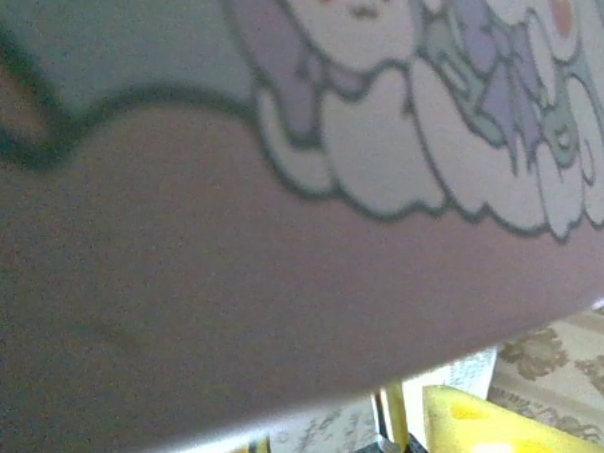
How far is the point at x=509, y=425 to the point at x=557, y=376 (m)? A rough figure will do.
0.52
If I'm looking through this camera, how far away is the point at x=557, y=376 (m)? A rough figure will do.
0.52
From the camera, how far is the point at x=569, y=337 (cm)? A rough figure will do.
52
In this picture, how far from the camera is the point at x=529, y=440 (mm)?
69
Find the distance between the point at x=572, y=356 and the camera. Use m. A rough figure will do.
0.51
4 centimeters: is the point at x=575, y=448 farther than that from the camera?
yes
